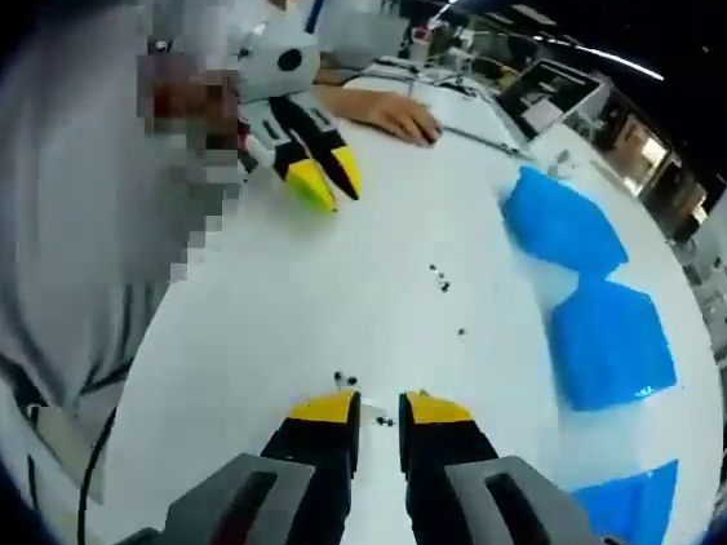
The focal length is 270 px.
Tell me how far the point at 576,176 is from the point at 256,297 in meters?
0.734

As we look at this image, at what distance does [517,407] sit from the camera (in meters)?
0.162

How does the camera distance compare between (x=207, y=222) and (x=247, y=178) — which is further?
(x=247, y=178)

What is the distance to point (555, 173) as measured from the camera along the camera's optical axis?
1.409 ft

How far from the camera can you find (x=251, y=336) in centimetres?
16.9

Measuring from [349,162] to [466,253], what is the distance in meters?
0.139

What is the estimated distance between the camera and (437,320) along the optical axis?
19.9cm

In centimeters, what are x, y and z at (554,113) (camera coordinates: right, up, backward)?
(37.1, 31.3, -36.7)

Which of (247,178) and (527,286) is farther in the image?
(247,178)

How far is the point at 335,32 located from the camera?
1.302 m

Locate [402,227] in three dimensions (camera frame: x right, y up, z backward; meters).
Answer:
(0.037, 0.042, -0.254)

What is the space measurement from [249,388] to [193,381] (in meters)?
0.041

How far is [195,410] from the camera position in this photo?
0.132 meters

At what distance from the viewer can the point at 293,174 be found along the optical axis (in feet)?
0.637

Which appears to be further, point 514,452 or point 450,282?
point 450,282

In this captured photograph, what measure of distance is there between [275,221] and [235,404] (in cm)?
15.8

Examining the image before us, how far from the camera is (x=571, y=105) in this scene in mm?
326

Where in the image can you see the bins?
[564,224]
